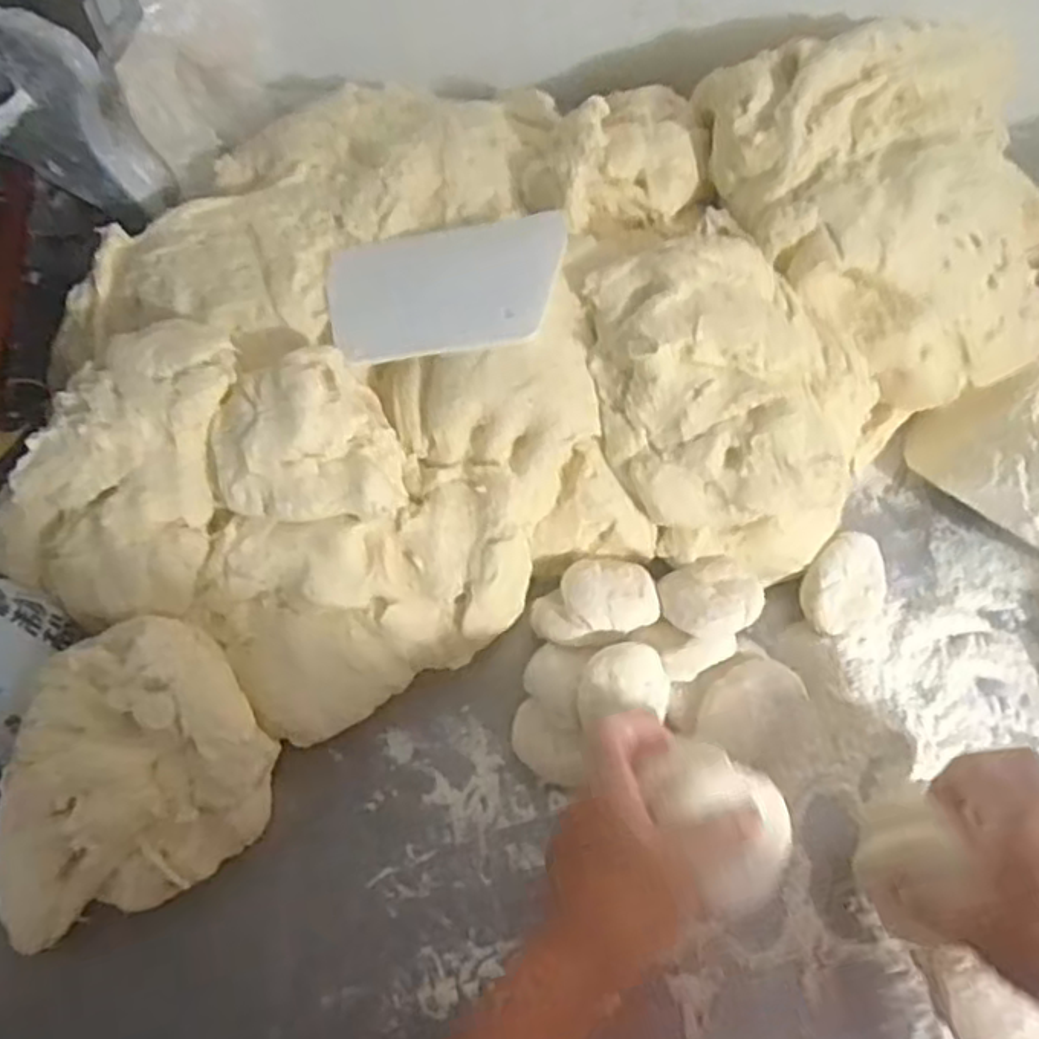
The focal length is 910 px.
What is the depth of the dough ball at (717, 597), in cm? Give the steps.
Endpoints: (658, 597), (765, 597)
Physical span: about 6.3 cm
Apparent span = 765 - 658 = 107 px
Depth = focal length * physical span / apparent span = 910 * 6.3 / 107 = 53.6 cm
